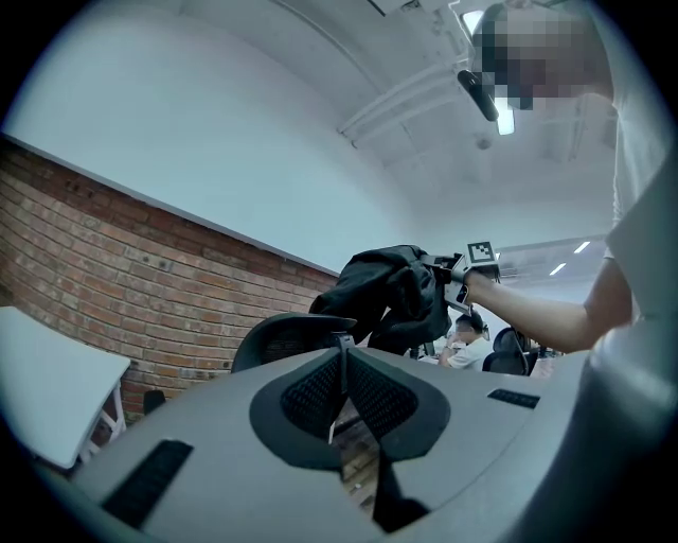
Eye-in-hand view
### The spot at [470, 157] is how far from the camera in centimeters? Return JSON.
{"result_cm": 150.8}

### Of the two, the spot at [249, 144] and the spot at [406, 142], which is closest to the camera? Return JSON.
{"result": "spot at [249, 144]"}

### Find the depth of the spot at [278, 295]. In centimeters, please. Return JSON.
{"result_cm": 90.5}

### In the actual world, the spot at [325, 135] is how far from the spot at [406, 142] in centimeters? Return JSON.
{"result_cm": 104.4}

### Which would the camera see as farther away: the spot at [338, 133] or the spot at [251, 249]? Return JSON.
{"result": "spot at [338, 133]"}

